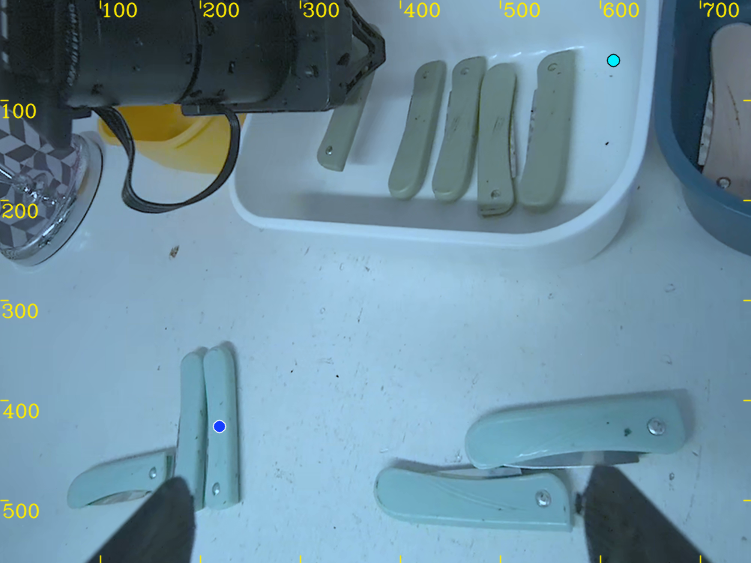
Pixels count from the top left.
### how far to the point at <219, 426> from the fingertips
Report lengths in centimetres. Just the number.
25.1

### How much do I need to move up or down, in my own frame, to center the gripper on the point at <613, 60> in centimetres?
up 2.9

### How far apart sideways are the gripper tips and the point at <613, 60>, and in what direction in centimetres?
right 15.3

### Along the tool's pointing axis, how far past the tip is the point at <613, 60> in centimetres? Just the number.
24.7

